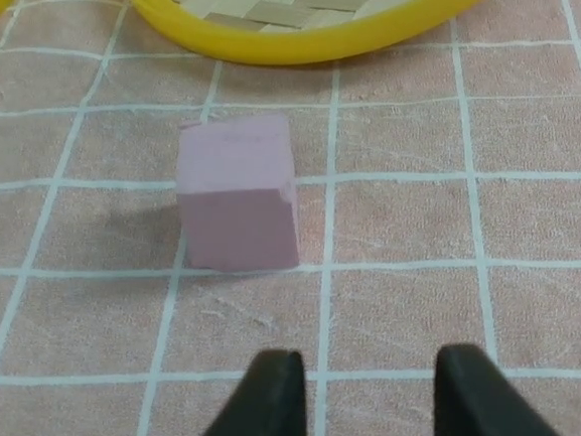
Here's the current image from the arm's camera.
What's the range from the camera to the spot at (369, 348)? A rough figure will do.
Roughly 27 cm.
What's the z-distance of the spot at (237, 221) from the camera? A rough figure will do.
Roughly 28 cm.
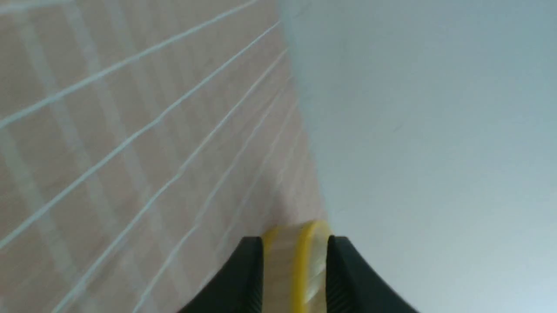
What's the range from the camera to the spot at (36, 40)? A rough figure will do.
Roughly 21 cm.
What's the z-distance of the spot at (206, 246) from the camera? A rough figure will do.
Roughly 36 cm.
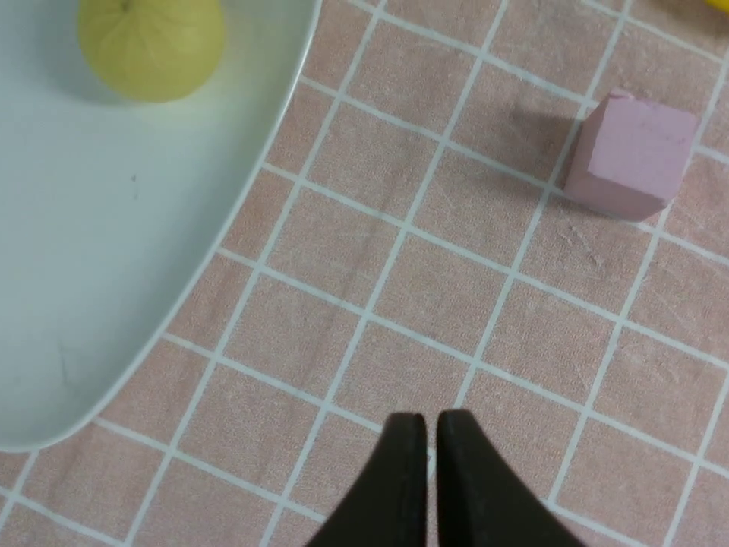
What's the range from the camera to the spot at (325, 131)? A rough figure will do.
Roughly 30 cm.
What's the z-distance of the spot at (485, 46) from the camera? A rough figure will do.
Roughly 30 cm.
